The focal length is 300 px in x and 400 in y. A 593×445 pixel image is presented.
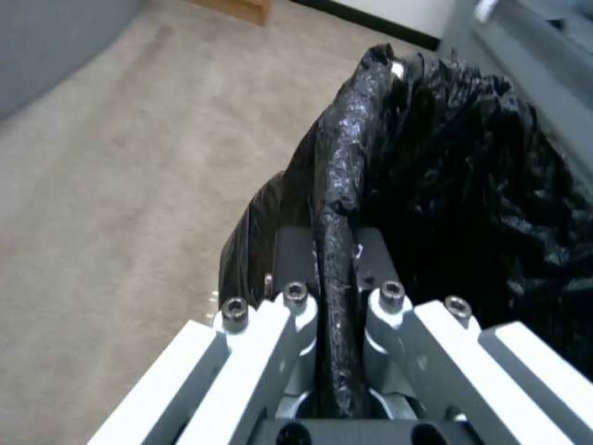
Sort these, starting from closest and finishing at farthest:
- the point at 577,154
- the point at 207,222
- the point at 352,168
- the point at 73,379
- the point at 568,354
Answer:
the point at 352,168 < the point at 568,354 < the point at 73,379 < the point at 207,222 < the point at 577,154

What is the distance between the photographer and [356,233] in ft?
0.380

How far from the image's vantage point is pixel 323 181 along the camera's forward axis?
0.119m

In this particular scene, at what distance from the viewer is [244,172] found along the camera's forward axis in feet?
2.226

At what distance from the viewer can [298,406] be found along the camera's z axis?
90 mm

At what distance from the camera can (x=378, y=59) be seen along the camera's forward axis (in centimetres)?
15.8

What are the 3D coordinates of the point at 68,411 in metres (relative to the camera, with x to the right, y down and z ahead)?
(-0.279, 0.175, 0.366)

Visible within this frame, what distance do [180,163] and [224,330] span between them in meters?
0.616

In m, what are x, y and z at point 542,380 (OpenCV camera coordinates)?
(0.052, 0.025, 0.064)

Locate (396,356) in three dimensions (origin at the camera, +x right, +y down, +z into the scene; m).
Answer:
(0.028, 0.029, 0.086)

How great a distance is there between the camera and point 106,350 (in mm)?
412

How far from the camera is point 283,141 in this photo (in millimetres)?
781

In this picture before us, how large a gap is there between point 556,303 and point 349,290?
0.189 m

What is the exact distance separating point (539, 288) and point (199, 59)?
931 millimetres

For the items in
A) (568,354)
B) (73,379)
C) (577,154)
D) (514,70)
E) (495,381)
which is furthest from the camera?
(514,70)

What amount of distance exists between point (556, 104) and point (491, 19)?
0.431 metres

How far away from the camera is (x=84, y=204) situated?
530 mm

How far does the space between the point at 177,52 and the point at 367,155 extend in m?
0.925

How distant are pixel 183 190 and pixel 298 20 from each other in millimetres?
931

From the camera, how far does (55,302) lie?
0.429 m

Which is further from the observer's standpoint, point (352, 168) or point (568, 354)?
point (568, 354)

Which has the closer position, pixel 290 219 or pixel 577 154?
pixel 290 219

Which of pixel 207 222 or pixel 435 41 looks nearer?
pixel 207 222
